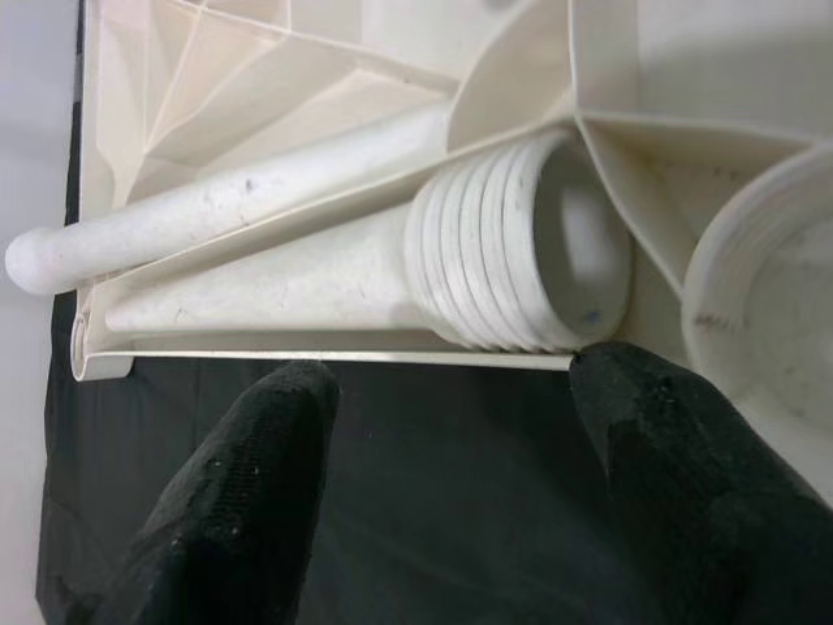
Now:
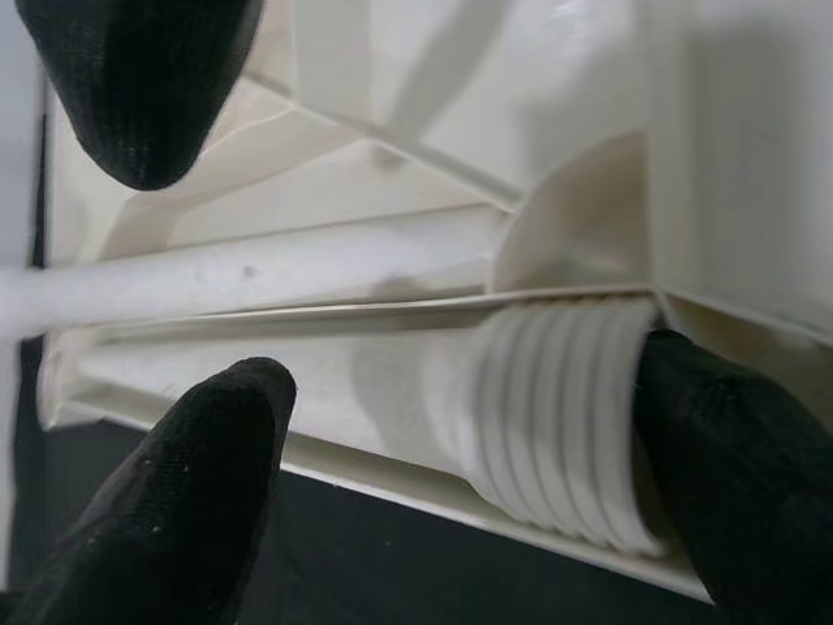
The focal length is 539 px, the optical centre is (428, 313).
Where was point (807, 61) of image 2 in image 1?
out of view
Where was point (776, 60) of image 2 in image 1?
out of view
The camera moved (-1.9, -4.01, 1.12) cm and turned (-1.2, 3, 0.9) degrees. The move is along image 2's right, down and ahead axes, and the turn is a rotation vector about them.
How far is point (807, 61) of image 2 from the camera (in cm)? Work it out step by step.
Same point in image 1: out of view, so can't triangulate
Depth ~ 9.9 cm
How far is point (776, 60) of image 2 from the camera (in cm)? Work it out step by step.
Same point in image 1: out of view, so can't triangulate
Depth ~ 10.2 cm
